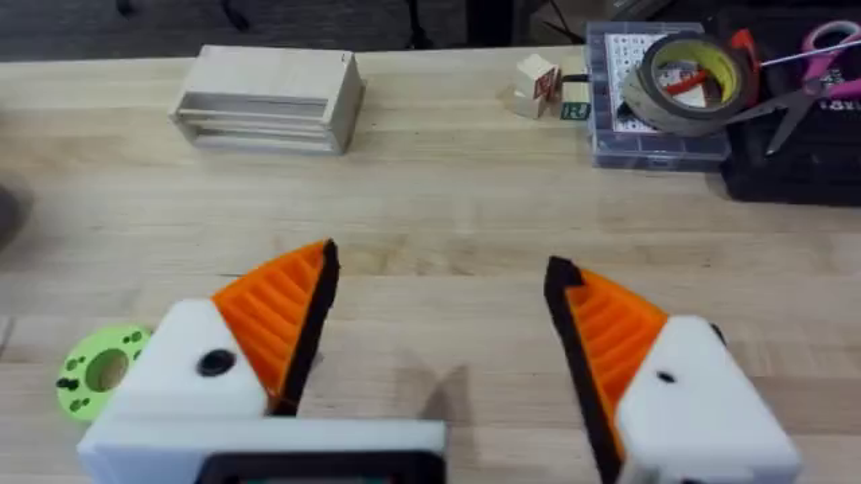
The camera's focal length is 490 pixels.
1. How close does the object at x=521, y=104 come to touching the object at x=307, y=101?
16 cm
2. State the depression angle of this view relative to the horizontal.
62 degrees
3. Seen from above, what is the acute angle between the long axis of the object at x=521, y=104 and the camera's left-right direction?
55 degrees
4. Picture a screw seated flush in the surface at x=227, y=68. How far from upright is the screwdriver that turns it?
1 degree
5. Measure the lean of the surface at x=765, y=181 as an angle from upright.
3 degrees
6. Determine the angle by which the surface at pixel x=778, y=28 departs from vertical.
89 degrees
